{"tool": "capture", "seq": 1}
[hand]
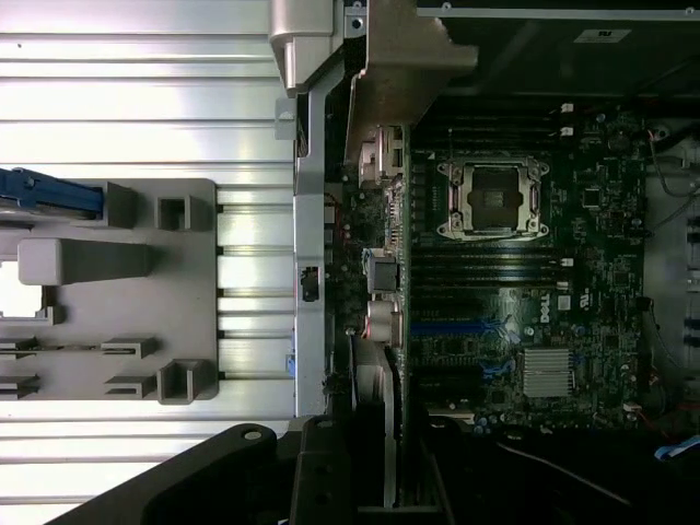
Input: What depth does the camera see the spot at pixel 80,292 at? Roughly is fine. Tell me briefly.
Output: Around 40 centimetres.
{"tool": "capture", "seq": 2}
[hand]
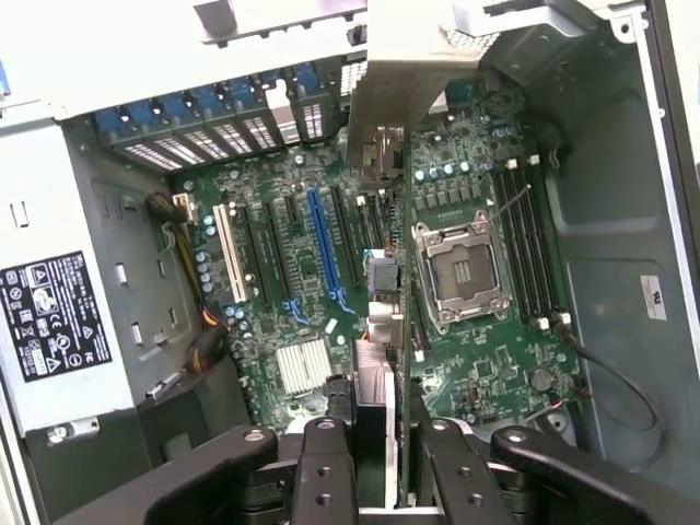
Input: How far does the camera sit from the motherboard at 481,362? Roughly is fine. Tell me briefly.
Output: Looks like 40 centimetres.
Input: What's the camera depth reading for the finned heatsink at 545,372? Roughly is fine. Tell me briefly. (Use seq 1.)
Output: Somewhere near 39 centimetres.
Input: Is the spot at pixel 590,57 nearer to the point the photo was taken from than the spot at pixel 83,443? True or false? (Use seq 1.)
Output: true
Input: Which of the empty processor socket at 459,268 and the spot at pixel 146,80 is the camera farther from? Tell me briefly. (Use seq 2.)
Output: The empty processor socket at 459,268, I'd say.
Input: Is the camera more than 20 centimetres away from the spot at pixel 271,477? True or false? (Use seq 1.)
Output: false
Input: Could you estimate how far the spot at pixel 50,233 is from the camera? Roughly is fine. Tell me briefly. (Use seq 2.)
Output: It's roughly 24 centimetres from the lens.
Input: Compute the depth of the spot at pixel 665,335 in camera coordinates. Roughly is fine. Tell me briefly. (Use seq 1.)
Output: The spot at pixel 665,335 sits about 41 centimetres away.
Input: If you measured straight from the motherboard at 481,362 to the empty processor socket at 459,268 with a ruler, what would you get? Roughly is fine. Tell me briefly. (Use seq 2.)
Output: Looks like 9 centimetres.
